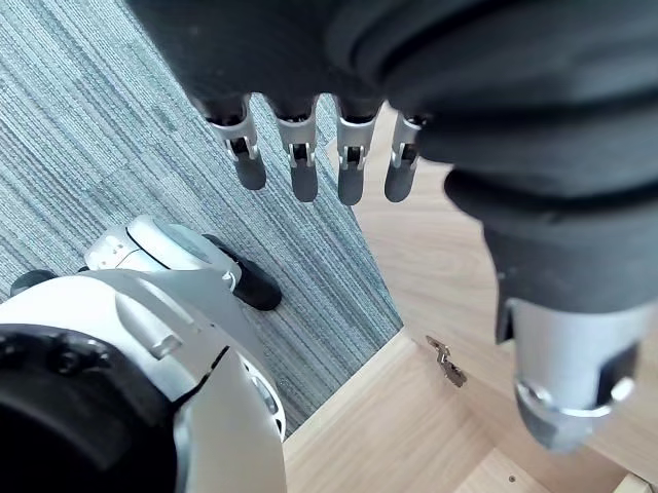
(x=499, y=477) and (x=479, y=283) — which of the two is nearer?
(x=479, y=283)

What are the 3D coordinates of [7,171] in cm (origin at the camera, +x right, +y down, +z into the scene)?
(-51.4, -13.1, 47.9)

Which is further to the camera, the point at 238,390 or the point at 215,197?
the point at 215,197

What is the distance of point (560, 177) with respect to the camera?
1.52 inches

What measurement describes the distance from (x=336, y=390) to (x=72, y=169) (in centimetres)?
63.1

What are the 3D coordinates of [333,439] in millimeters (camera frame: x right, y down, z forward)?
(-8, 361, 612)

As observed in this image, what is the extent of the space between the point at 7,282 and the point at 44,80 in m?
0.325

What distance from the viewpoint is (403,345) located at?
2.150 feet

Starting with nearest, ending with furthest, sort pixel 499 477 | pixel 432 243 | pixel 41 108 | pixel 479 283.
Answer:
pixel 479 283 < pixel 432 243 < pixel 41 108 < pixel 499 477

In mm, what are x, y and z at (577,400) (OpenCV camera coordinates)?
(42, 26, 55)

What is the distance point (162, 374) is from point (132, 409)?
0.88 inches

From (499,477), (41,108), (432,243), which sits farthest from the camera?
(499,477)

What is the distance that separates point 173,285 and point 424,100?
0.205 m

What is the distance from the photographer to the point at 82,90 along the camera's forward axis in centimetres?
49.7

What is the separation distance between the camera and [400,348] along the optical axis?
654 mm

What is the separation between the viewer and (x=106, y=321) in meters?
0.150

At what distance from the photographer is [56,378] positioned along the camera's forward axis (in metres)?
0.165

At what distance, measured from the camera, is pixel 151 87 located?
20.62 inches

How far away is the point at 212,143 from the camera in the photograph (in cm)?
56.0

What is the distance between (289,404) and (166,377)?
0.519 m

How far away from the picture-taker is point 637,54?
0.032 meters

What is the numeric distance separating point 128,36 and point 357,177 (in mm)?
580
